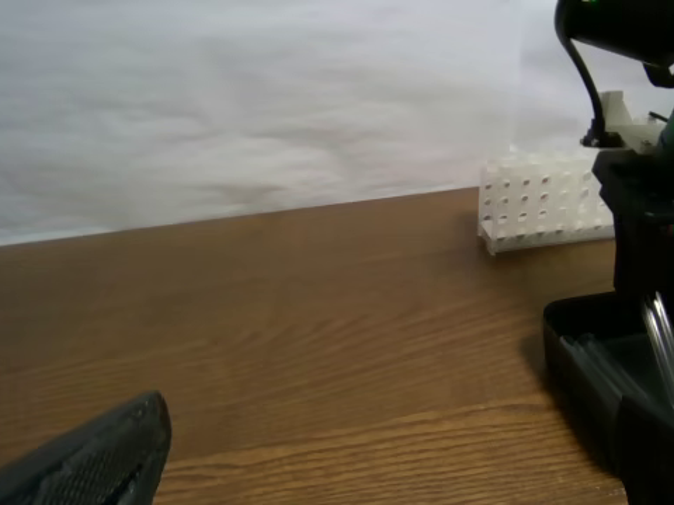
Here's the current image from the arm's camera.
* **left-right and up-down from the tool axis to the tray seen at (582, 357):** right by 0.121 meters; down by 0.117 meters
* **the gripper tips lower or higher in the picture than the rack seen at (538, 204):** lower
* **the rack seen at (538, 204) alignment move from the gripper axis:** right by 0.146 meters; down by 0.089 meters
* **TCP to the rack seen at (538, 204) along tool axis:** 0.383 meters
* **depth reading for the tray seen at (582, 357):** 0.296 meters
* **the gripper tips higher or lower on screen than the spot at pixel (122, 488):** higher
